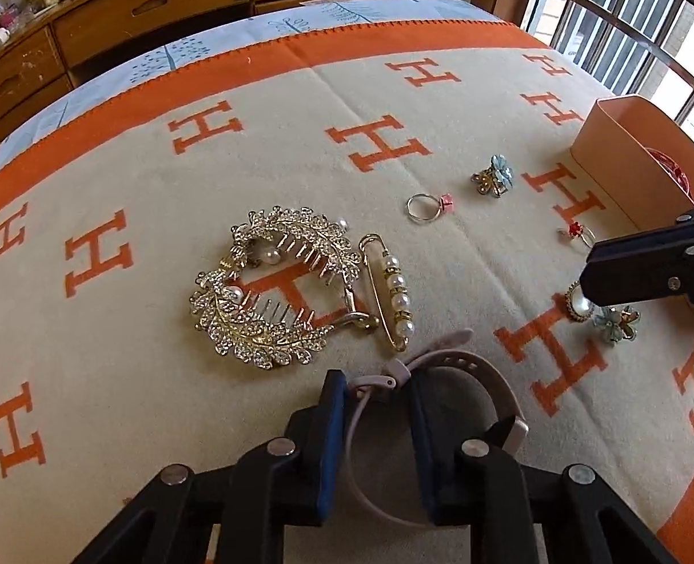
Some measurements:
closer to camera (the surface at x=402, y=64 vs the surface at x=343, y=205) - the surface at x=343, y=205
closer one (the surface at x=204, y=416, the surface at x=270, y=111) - the surface at x=204, y=416
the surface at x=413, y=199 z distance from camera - 0.172 m
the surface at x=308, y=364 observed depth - 0.132 m
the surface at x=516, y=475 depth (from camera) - 0.062 m
